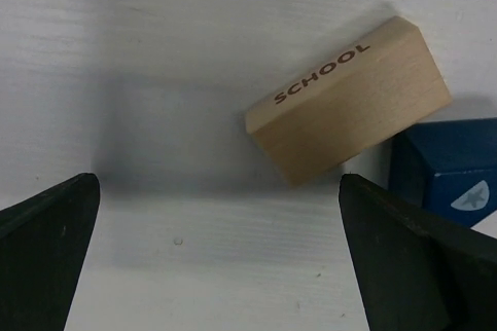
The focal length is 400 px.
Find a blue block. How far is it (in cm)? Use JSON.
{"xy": [458, 169], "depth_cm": 12.1}
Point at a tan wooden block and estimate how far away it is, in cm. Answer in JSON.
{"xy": [364, 96], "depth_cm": 12.3}
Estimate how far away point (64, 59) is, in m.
0.130
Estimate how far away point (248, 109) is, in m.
0.140
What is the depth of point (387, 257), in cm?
10.6
